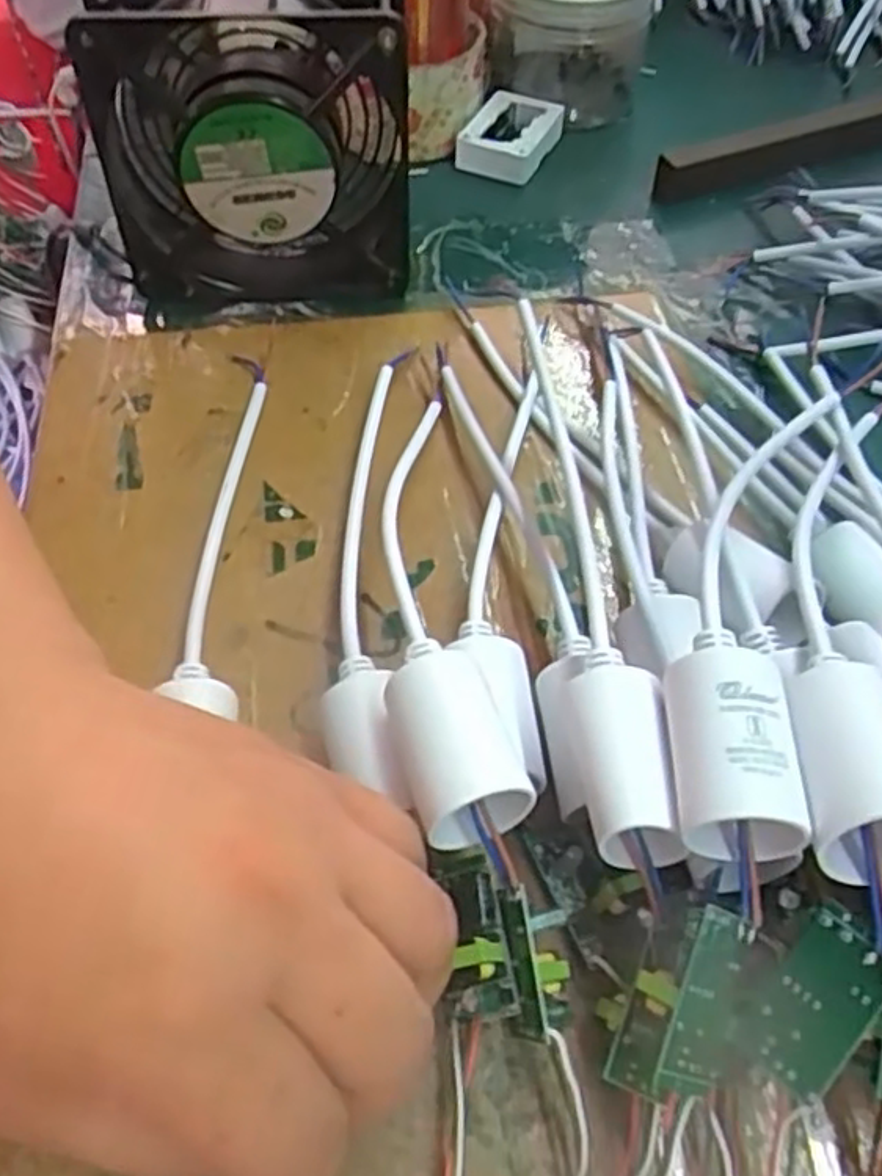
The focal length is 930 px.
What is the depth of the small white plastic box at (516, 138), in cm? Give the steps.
Edge pixels: (463, 127), (552, 150)
True size ≈ 4.8 cm
Size in the image = sqrt((552 - 463)^2 + (150 - 127)^2) = 92 px
Distance from the camera = focal length * true size / size in the image = 930 * 4.8 / 92 = 48.5 cm
